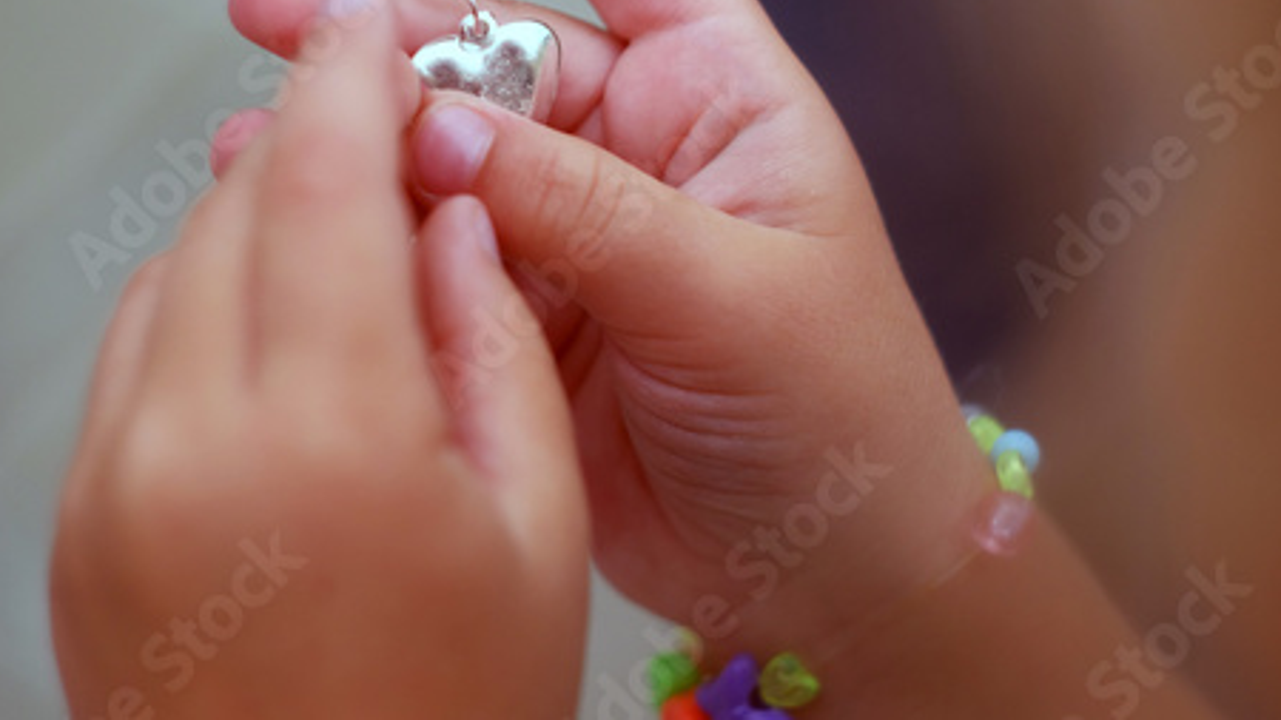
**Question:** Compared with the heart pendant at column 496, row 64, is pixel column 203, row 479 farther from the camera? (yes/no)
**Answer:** No.

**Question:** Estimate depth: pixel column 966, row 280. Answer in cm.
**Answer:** 30.5 centimeters.

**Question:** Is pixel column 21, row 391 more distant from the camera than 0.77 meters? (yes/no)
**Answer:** No.

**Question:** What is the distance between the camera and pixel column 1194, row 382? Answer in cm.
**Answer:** 28.7 centimeters.

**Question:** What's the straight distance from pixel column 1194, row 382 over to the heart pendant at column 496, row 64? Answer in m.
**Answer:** 0.121 meters.

